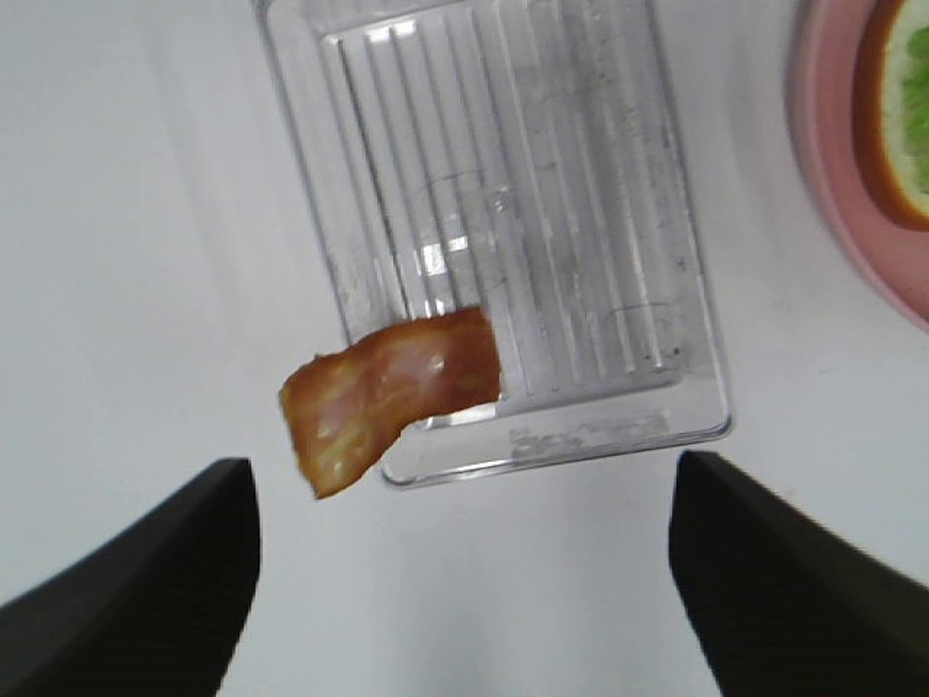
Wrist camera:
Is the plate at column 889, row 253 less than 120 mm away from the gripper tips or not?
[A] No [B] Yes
A
